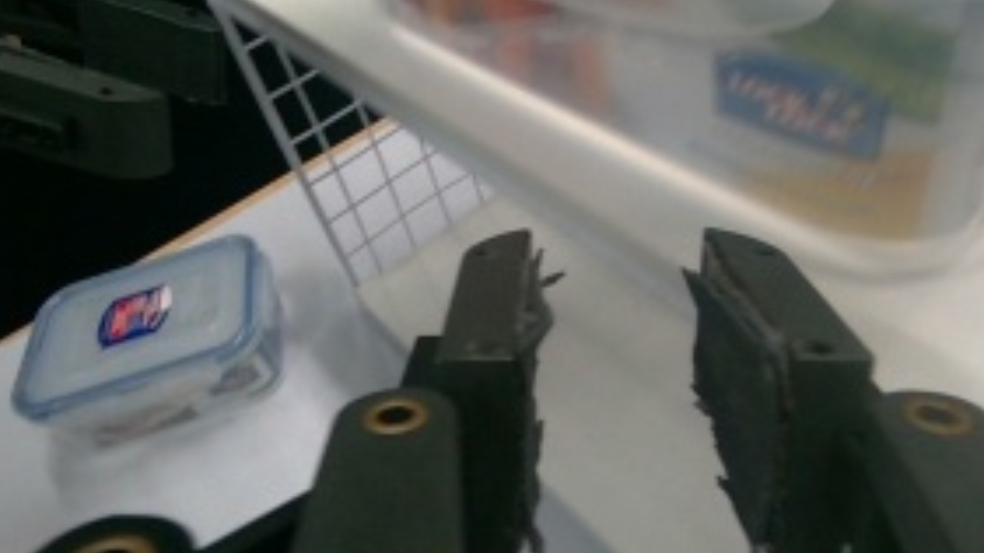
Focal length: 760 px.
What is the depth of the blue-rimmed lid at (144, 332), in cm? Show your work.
Actual size ≈ 12.3 cm
Edges: (18, 372), (255, 299)
Size in the image = √((255 − 18)² + (372 − 299)²) = 248 px
Distance from the camera = focal length × actual size ÷ size in the image = 760 × 12.3 ÷ 248 = 37.7 cm
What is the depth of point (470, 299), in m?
0.090
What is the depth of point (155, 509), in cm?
36.6
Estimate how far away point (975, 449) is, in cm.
6.5
